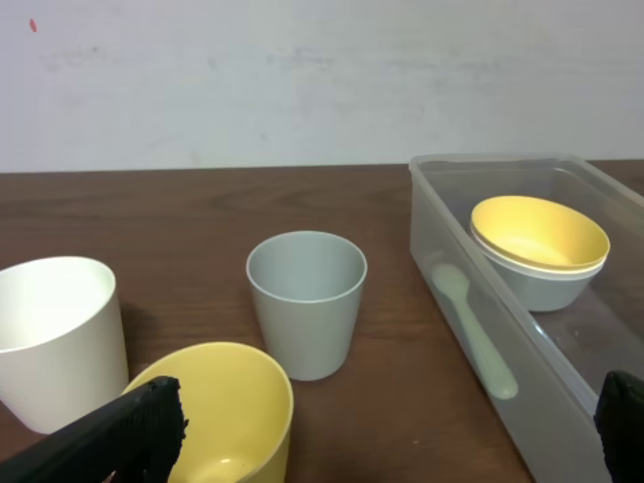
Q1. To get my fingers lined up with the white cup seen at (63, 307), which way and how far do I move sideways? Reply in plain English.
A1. Measured sideways from the fingers, the position of the white cup seen at (63, 307) is 8.0 in left.

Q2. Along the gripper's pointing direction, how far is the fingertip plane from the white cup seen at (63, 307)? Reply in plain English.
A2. The forward offset of the white cup seen at (63, 307) from the gripper's fingertips along the tool axis is 6.2 in.

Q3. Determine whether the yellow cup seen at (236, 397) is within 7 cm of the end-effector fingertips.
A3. No.

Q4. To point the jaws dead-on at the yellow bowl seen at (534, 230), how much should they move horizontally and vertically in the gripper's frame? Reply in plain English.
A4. To center the yellow bowl seen at (534, 230) on the tool axis, the gripper moves 5.8 in right and 4.0 in down.

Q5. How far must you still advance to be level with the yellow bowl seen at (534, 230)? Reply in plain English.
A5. The fingertips would come level with the yellow bowl seen at (534, 230) after a forward move of 12.3 in.

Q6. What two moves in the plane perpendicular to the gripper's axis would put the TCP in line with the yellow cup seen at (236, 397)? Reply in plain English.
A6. In the tool frame, pointing the fingers straight at the yellow cup seen at (236, 397) calls for a shift of 3.0 in left and 4.1 in down.

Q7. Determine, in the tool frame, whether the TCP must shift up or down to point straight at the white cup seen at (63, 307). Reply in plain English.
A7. In the gripper frame, pointing straight at the white cup seen at (63, 307) requires the gripper to move down.

